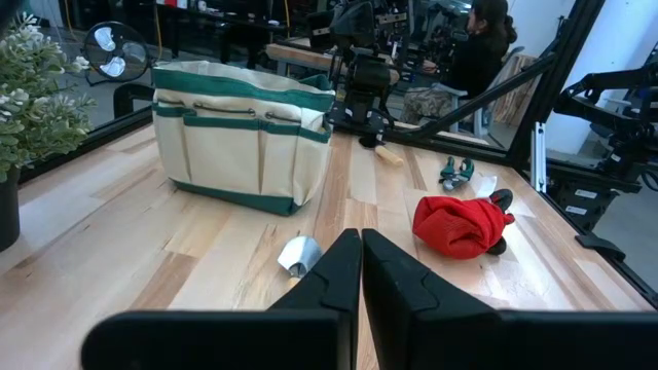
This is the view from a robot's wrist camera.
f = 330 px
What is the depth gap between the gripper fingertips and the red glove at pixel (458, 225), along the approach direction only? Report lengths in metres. 0.248 metres
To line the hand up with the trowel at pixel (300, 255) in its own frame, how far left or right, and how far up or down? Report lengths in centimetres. 4.1 centimetres to the left and 12.1 centimetres down
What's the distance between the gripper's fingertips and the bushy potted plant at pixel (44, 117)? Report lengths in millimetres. 256 millimetres
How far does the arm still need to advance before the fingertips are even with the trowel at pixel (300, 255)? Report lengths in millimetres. 192 millimetres
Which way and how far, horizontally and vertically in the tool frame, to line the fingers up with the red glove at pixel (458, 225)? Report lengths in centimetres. 13.4 centimetres to the right and 11.5 centimetres down
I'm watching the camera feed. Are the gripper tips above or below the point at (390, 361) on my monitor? above
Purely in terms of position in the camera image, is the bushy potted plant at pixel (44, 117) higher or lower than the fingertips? higher
